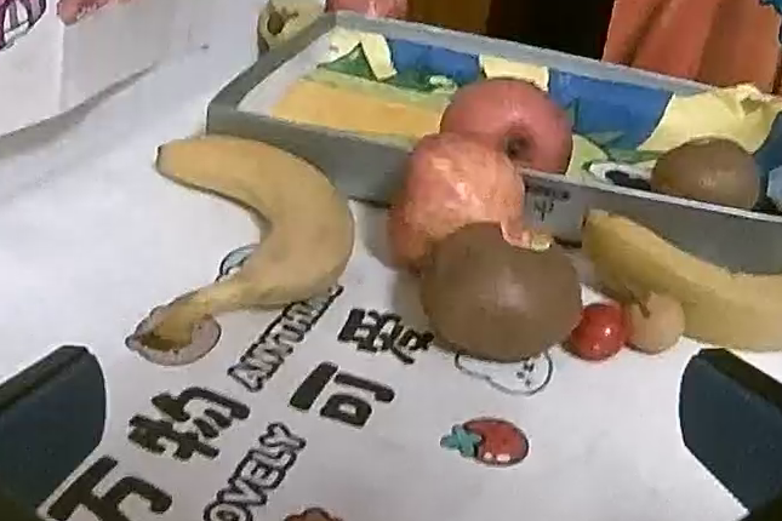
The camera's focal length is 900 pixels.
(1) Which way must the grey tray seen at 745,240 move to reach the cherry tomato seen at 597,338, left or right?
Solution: Left
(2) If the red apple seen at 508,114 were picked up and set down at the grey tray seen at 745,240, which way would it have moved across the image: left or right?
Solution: Right
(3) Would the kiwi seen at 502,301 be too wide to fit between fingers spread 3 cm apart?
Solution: Yes
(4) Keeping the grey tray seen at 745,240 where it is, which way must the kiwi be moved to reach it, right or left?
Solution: Right
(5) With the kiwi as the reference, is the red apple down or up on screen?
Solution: Up
